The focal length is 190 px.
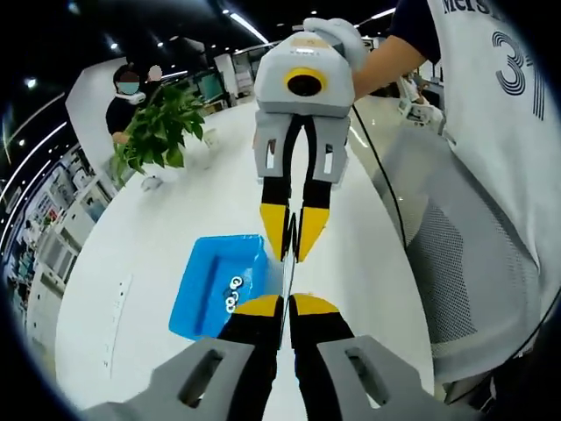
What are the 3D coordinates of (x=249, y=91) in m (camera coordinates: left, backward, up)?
(1.222, -5.466, 4.209)

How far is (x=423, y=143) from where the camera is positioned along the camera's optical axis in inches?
10.02

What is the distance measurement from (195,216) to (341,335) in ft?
1.455

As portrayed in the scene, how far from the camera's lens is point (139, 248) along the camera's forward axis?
1.251 feet

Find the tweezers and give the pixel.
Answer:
(287,273)

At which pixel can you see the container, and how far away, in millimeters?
(206, 288), 274 millimeters

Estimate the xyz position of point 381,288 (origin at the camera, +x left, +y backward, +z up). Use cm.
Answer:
(-14.2, -22.5, -11.2)

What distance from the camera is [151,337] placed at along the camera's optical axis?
209mm

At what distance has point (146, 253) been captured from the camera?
36.3 centimetres

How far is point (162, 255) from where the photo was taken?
35.1 cm

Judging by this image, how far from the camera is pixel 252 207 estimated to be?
0.407 m

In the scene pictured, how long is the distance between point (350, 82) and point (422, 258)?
1.097 ft

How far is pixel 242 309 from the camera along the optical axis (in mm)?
85

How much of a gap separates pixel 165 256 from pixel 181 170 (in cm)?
43.2

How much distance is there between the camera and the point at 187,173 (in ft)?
2.053

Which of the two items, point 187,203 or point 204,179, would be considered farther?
point 204,179

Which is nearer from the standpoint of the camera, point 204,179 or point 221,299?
point 221,299

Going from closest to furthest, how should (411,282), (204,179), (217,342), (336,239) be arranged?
(217,342), (411,282), (336,239), (204,179)

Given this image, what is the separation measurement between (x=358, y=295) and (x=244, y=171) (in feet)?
1.449
